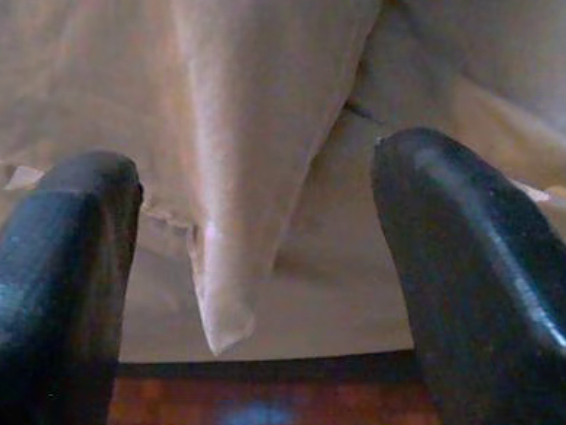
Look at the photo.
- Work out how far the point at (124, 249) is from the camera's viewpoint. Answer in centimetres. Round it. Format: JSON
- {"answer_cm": 9}
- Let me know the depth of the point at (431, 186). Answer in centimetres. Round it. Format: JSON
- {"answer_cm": 8}
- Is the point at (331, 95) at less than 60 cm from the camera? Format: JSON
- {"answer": true}
